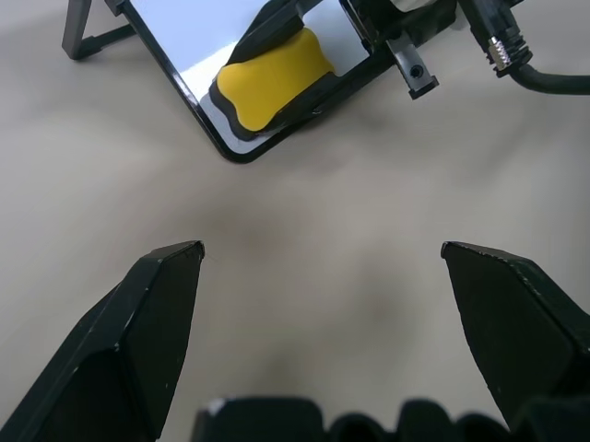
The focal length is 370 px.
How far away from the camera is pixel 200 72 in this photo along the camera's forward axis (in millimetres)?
182

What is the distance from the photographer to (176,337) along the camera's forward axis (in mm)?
81

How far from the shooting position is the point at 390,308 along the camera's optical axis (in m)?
0.149

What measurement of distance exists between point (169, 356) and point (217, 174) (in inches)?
5.20

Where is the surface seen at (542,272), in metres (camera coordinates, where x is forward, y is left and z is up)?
(0.073, -0.050, -0.010)

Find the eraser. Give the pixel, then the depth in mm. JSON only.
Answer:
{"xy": [271, 77], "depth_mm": 172}

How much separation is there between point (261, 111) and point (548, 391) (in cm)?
15.3

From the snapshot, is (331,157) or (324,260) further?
(331,157)

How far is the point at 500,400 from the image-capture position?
0.077 m

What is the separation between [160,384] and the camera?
72 millimetres

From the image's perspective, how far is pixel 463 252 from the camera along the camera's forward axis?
9.5 centimetres

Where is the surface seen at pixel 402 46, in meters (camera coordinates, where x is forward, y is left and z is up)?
(0.155, -0.046, 0.076)

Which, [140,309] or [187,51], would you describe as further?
[187,51]

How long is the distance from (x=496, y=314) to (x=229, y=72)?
0.148 m

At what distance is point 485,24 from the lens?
0.438ft

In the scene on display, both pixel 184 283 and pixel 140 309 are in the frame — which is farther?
pixel 184 283

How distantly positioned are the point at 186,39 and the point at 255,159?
0.069 m

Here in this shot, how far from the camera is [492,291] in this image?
0.263 ft
